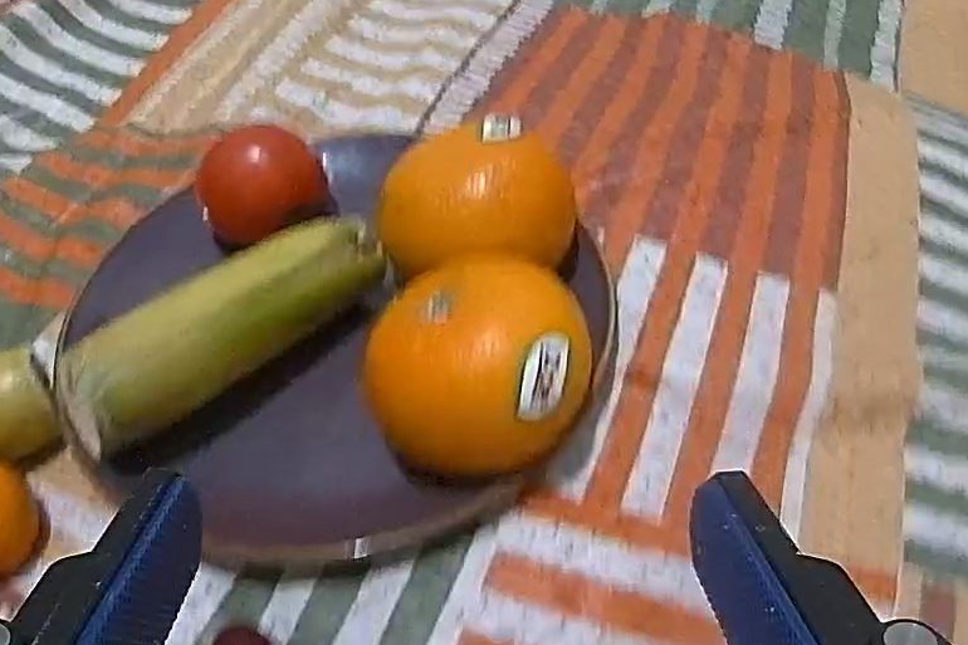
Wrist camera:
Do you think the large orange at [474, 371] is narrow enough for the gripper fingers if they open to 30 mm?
no
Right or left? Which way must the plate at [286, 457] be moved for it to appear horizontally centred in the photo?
right
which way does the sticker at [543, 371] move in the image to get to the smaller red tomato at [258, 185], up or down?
up
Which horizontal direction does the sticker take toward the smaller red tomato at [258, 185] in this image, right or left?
left
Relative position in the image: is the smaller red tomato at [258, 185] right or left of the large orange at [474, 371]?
left
